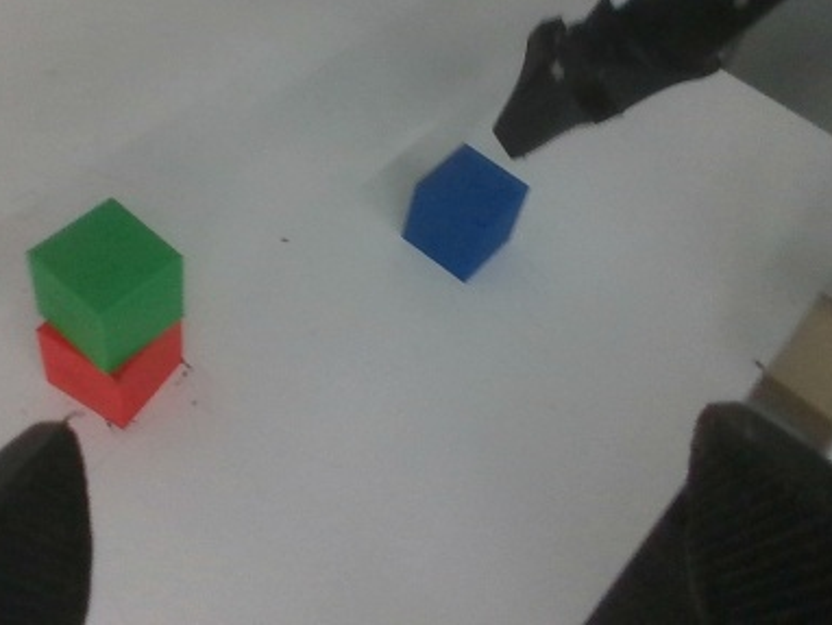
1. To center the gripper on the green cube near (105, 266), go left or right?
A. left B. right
A
